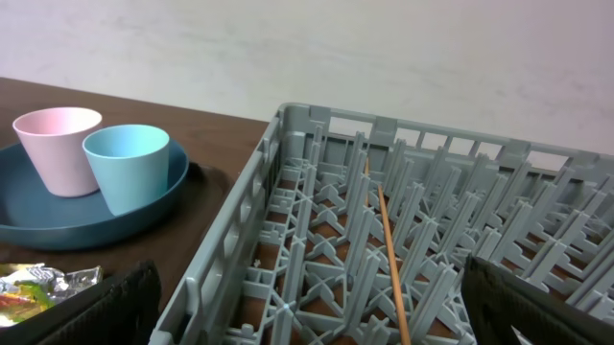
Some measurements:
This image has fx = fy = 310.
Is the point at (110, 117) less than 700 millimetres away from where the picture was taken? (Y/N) Y.
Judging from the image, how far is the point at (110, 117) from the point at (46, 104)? 128 millimetres.
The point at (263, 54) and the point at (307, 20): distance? 97 millimetres.
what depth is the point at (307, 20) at 521 millimetres.
